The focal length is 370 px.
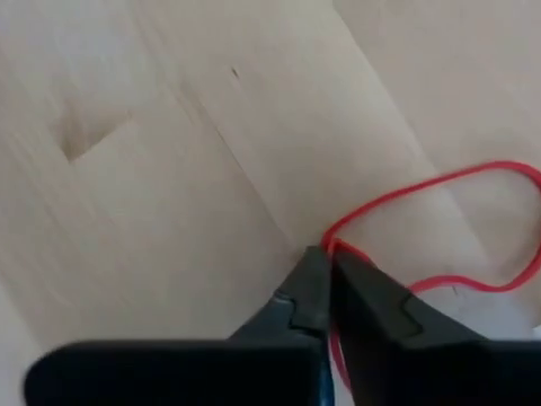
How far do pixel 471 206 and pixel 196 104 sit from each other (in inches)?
2.91

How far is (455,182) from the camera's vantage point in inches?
3.46

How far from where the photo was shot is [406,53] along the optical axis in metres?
0.086

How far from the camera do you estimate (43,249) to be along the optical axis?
10.7 cm

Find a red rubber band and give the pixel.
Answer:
(466, 226)

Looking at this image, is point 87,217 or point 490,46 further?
point 87,217

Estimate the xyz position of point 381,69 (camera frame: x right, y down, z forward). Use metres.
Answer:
(0.027, -0.032, 0.087)

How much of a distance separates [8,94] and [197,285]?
72mm

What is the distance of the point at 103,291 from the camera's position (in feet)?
0.348

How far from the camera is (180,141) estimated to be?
3.82 inches

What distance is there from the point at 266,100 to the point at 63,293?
79 millimetres

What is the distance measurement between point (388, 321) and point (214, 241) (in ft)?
0.171

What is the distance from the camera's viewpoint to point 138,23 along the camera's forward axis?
9.5 cm

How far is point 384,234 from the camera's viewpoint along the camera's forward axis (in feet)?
0.302

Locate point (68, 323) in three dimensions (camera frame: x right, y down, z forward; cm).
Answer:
(-5.8, 3.5, 10.9)

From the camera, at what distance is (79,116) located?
0.329 ft

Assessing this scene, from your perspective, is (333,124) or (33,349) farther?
(33,349)
